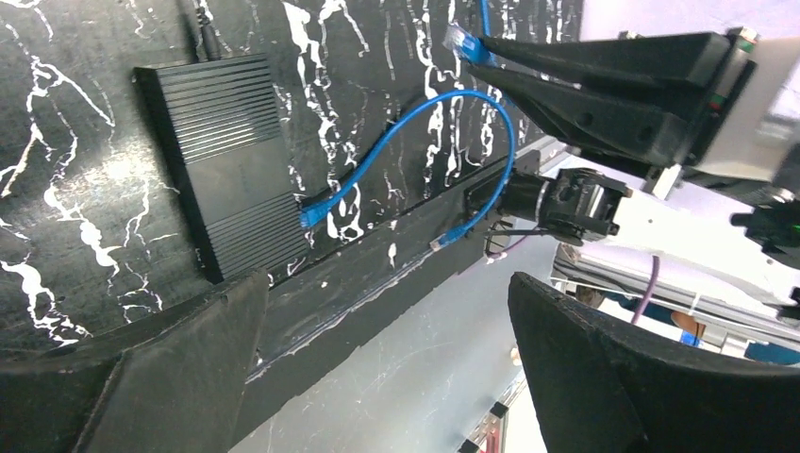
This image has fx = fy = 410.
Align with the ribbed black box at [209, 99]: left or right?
The ribbed black box at [209, 99]? left.

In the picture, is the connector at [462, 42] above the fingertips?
Yes.

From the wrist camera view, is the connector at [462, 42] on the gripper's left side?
no

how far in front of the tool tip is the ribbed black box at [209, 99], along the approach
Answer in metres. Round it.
Still 0.12 m.

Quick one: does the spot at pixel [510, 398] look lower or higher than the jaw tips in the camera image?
In the camera image, the spot at pixel [510, 398] appears lower than the jaw tips.

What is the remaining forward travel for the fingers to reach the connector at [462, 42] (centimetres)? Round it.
About 15 cm, forward only.

